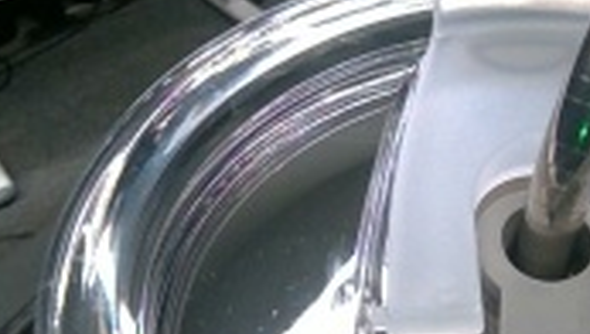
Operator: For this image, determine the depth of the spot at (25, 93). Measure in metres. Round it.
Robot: 2.0 meters
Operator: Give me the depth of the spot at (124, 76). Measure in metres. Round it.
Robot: 1.9 meters
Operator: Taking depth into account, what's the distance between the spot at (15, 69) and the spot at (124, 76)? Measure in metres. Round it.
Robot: 0.3 meters
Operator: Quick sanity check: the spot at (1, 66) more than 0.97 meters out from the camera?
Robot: yes
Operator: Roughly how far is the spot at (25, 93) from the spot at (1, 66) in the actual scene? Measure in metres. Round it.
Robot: 0.2 meters
